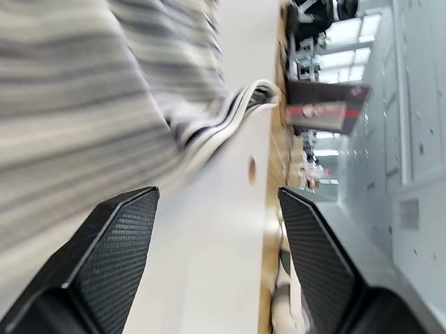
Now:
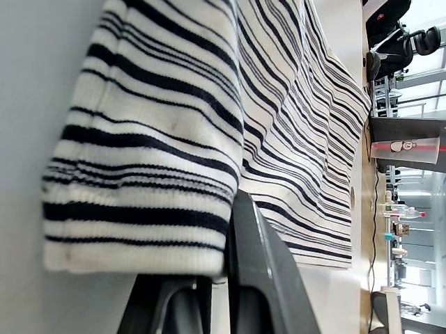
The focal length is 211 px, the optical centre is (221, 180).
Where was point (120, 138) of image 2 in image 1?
moved
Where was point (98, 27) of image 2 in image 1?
out of view
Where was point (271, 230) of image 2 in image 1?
moved
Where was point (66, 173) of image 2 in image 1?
out of view
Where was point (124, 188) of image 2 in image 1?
out of view
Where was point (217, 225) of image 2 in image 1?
moved
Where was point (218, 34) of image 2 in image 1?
out of view
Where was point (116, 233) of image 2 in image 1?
out of view
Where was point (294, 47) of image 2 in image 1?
out of view
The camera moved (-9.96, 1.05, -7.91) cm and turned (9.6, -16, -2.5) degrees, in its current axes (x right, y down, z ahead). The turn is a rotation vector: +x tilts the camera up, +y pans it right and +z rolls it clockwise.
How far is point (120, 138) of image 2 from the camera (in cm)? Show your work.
In image 1: it moved, so can't triangulate
Estimated depth: about 6.4 cm
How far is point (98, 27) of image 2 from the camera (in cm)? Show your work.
In image 1: out of view, so can't triangulate
Estimated depth: about 7.3 cm
